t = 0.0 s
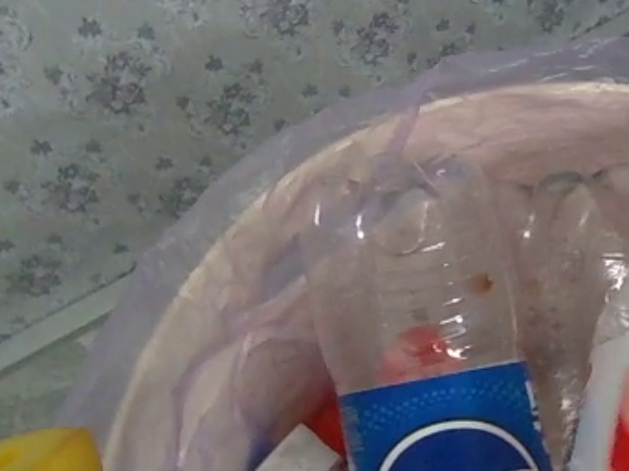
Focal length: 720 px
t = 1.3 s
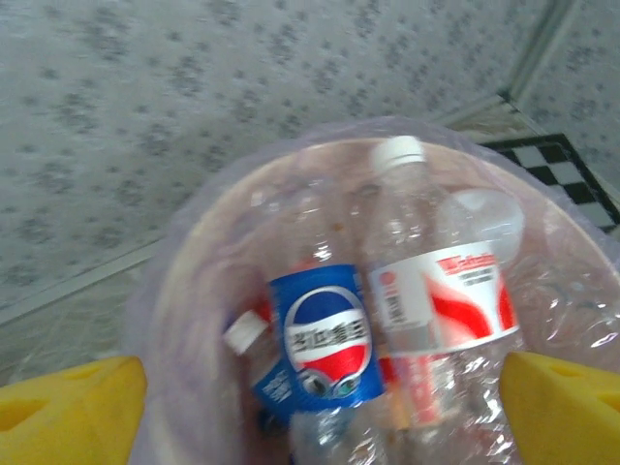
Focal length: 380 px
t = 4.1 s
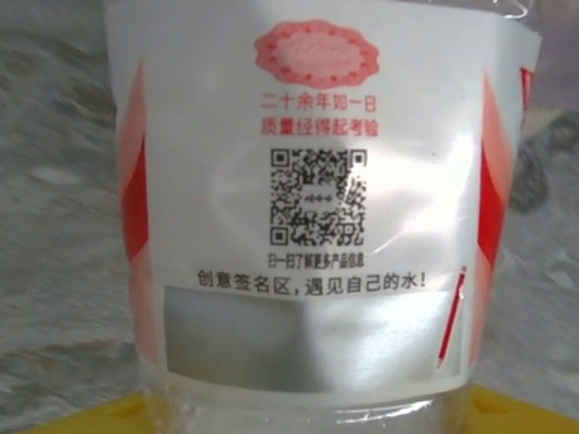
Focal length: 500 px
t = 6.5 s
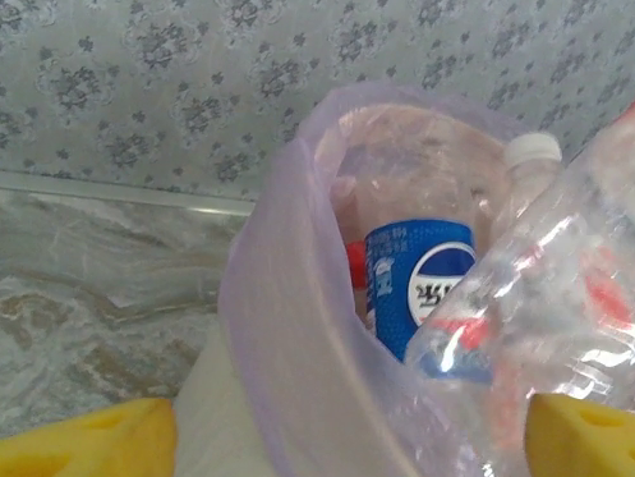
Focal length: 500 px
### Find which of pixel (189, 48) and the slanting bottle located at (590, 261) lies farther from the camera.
Pixel (189, 48)

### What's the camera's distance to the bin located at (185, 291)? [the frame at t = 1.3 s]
Roughly 21.3 cm

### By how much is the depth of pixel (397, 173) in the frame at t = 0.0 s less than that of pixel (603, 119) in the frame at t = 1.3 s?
42.4 cm

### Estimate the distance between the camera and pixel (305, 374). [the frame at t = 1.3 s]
Roughly 20.9 cm

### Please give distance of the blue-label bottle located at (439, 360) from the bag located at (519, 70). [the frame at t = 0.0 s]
Roughly 9.3 cm

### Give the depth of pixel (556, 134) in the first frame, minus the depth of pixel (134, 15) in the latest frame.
-19.9 cm

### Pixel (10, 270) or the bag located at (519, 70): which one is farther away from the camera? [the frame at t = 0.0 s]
Pixel (10, 270)

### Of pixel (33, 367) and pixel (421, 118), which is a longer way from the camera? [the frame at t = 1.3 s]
Pixel (421, 118)

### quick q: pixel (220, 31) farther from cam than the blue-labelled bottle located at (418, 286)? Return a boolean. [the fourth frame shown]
True

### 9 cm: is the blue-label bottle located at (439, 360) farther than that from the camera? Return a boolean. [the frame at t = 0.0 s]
True

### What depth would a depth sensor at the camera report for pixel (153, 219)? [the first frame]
Roughly 54.7 cm

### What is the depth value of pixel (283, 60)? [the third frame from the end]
Roughly 45.1 cm

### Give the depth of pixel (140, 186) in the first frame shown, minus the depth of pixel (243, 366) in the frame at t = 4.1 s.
45.1 cm

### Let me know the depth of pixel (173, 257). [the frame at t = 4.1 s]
Roughly 6.5 cm

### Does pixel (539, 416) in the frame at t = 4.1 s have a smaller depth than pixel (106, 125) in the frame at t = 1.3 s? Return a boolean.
True

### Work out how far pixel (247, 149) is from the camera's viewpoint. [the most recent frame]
Roughly 57.3 cm

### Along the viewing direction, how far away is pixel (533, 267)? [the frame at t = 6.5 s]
Roughly 20.7 cm

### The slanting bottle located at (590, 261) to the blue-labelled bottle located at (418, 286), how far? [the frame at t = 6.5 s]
Roughly 7.3 cm

